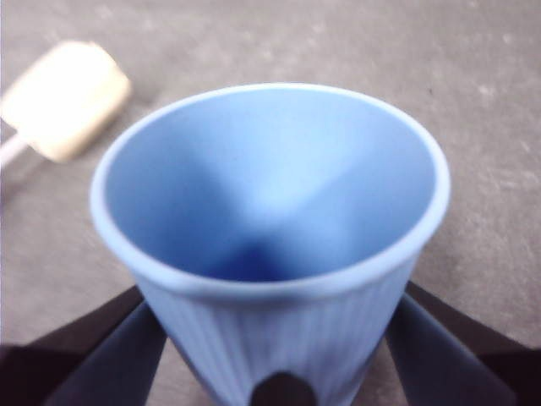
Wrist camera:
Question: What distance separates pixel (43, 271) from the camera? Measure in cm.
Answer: 20.5cm

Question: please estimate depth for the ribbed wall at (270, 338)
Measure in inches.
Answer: 2.6in

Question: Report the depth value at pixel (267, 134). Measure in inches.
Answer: 4.7in

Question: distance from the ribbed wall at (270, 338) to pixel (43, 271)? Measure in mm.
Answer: 187mm

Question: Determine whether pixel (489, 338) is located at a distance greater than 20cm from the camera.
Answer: no

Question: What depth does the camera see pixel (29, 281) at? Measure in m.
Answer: 0.202m

